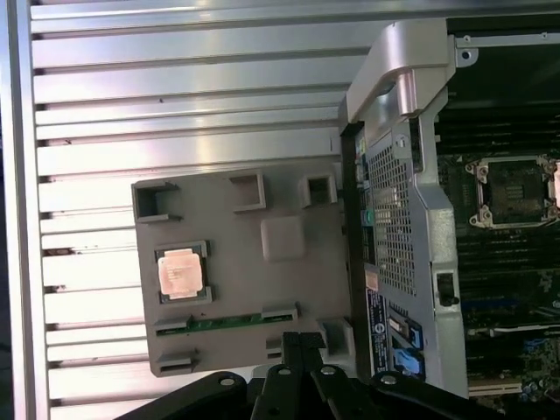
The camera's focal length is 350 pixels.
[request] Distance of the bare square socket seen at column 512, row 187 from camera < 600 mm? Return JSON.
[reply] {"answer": true}
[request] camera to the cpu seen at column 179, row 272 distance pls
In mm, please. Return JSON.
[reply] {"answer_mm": 350}
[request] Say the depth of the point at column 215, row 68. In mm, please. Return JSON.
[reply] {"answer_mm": 381}
